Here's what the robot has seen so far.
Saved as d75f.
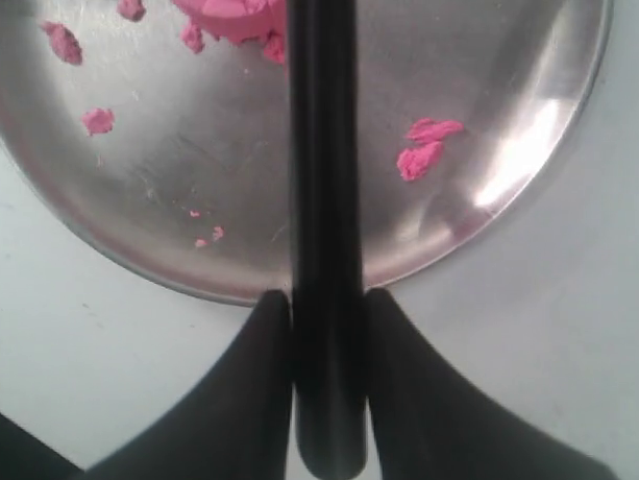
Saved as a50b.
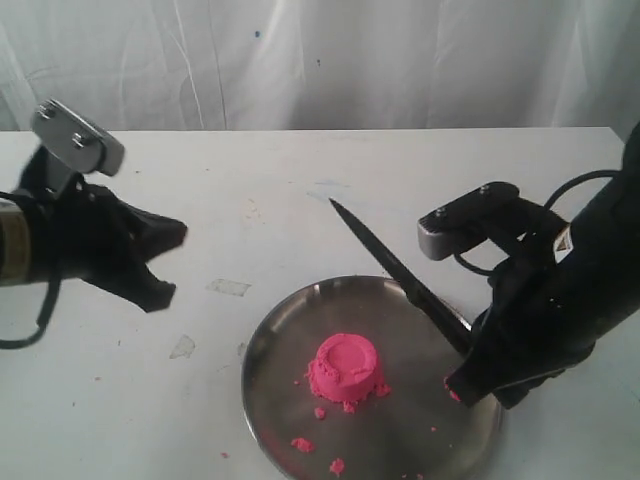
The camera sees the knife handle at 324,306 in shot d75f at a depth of 0.113 meters.
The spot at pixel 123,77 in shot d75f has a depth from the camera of 0.223 meters.
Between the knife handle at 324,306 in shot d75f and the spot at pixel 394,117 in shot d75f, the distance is 0.129 meters.
